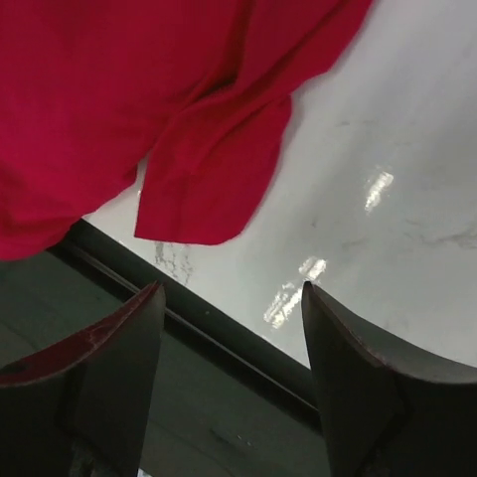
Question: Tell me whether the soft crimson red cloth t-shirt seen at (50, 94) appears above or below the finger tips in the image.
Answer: Above.

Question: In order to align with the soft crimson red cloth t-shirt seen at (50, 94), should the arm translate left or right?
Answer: Left.

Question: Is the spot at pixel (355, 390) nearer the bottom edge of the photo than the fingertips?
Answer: Yes.

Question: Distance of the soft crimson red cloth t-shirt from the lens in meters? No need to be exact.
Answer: Roughly 0.17 m.

